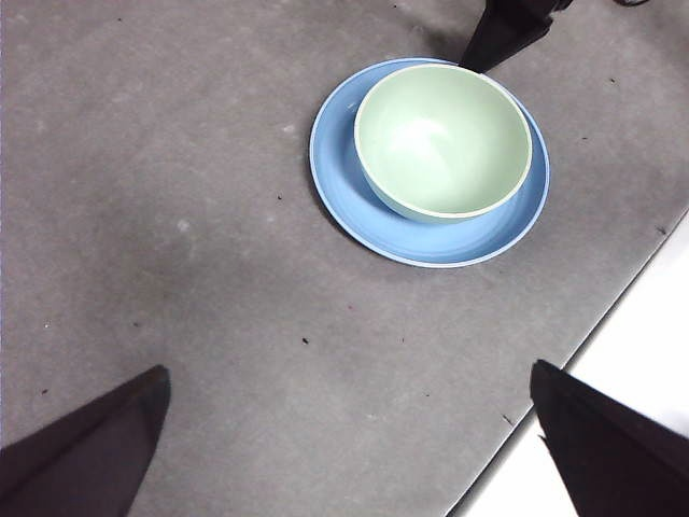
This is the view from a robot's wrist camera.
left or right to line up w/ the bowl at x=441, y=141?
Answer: right
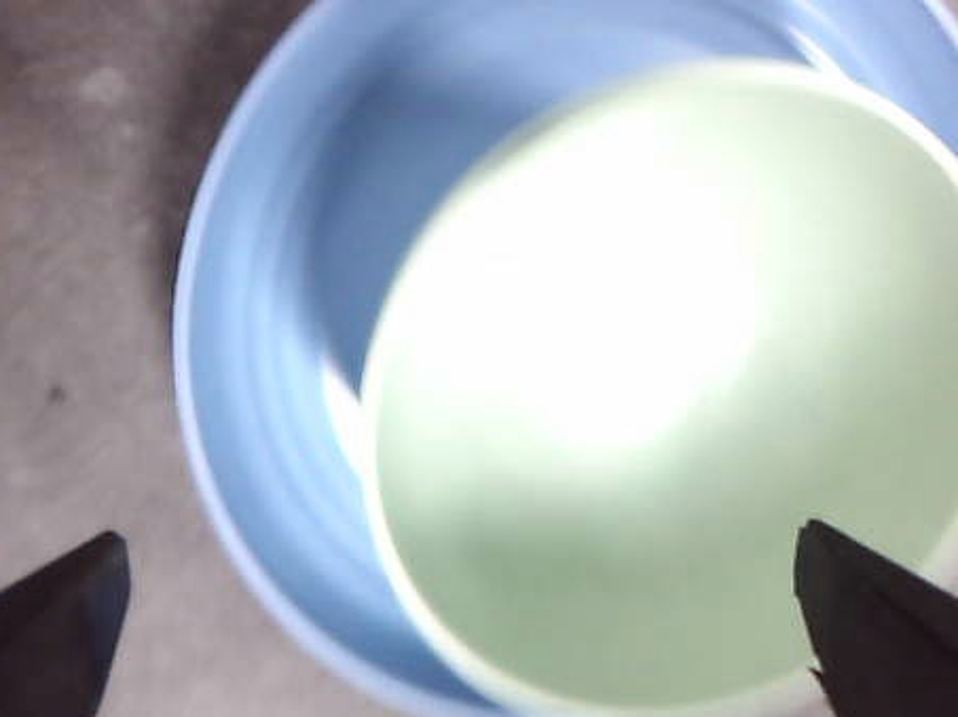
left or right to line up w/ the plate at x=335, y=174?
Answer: left
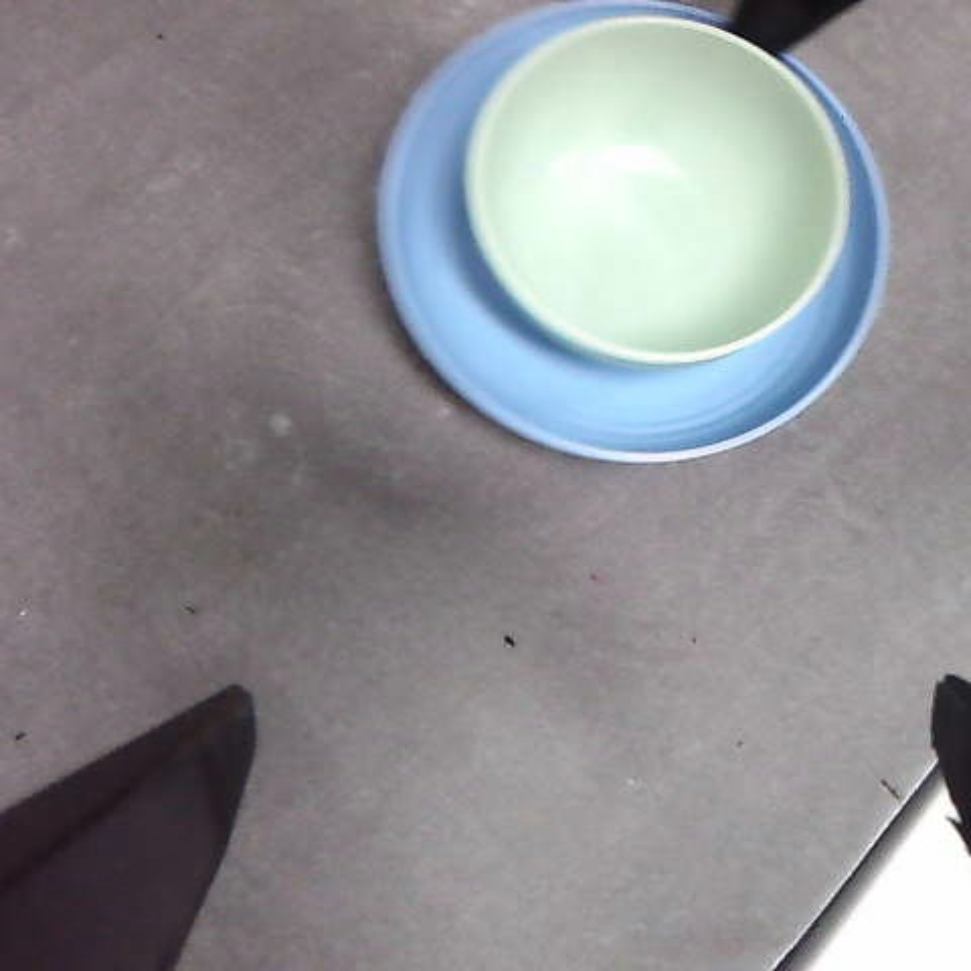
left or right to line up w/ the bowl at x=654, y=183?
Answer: right
